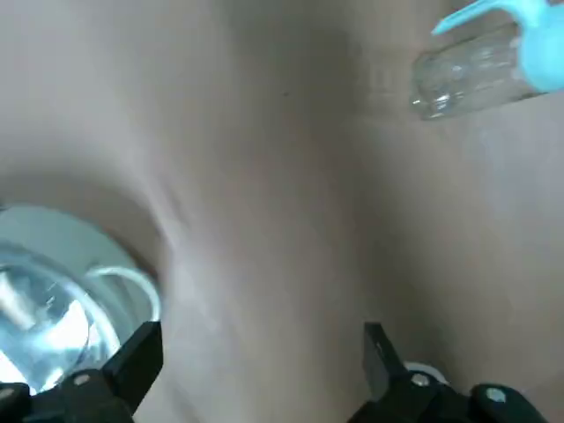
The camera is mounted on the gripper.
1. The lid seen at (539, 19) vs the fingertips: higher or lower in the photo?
Higher.
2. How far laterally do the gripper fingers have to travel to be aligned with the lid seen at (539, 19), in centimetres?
Right: 20.2 cm.
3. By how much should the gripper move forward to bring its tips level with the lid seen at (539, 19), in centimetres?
13.2 cm.
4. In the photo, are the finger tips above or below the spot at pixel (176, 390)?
Above.
